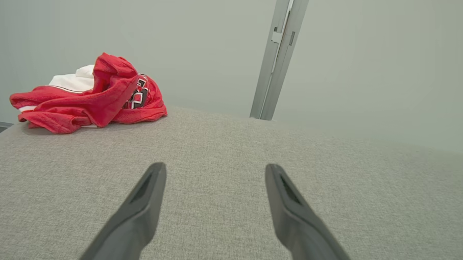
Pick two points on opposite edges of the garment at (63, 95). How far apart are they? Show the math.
True size ≈ 21.7 cm
Endpoints: (11, 103), (155, 83)
Size in pixels = √((155 - 11)² + (103 - 83)²) = 145 px
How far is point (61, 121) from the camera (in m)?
0.330
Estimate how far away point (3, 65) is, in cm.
77.1
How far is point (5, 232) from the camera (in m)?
0.205
